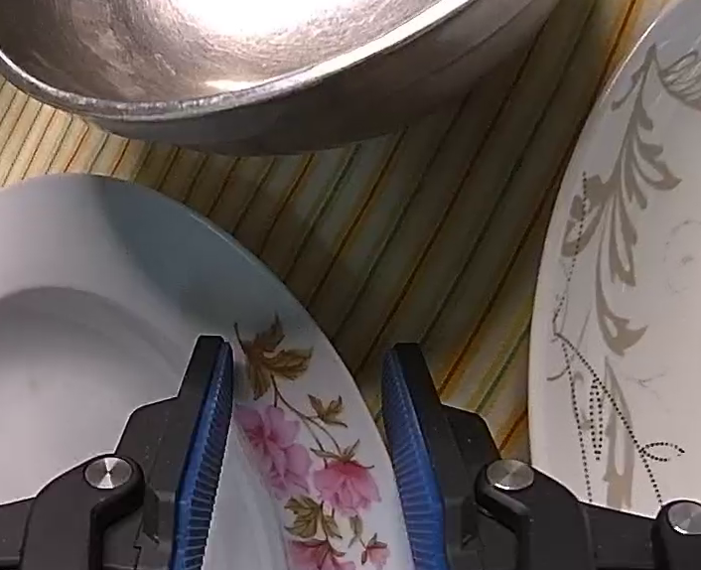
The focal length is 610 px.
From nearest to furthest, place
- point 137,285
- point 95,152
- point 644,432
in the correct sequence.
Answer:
point 644,432 < point 137,285 < point 95,152

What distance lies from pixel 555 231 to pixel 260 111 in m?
0.054

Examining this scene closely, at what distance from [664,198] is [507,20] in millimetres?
60

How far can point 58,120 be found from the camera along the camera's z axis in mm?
179

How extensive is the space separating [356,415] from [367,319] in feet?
0.101

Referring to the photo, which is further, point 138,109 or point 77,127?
point 77,127

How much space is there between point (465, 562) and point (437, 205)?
0.285 feet

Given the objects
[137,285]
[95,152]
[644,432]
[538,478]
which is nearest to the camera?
[538,478]

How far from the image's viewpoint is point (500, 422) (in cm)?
13.1

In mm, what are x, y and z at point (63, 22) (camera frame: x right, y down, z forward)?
(-65, -58, 118)

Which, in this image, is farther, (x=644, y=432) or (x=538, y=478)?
(x=644, y=432)

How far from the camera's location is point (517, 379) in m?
0.131

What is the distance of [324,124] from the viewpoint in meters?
0.089

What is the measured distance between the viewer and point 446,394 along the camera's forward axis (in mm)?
135

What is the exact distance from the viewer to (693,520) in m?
0.070

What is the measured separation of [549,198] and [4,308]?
150 mm

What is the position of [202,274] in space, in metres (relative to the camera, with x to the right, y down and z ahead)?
(-0.032, -0.002, 0.130)

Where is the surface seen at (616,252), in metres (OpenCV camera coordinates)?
(0.053, -0.005, 0.113)

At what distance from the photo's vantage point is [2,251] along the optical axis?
154mm

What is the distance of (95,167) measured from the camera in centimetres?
17.2

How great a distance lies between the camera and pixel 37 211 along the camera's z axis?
0.485 feet

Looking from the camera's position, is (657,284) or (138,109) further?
(657,284)

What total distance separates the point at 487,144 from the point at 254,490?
95mm
